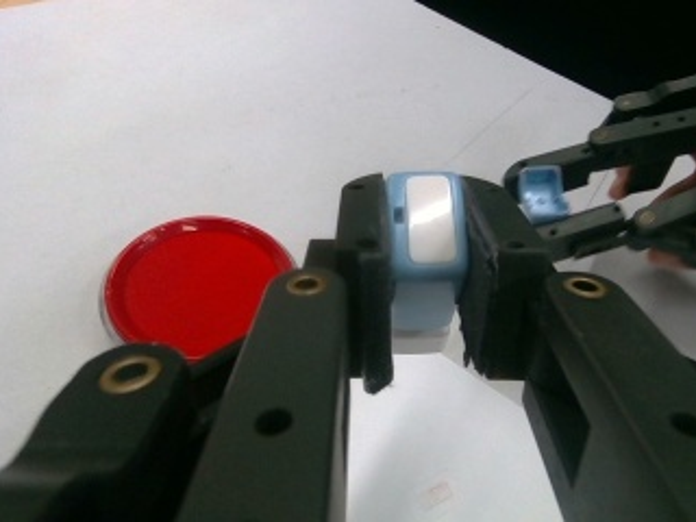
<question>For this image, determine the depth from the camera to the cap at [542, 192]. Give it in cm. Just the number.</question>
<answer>19.3</answer>
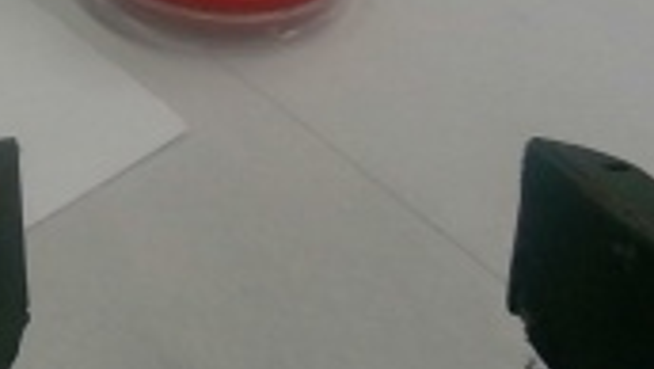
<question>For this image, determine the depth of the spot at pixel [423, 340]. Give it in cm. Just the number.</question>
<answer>16.9</answer>
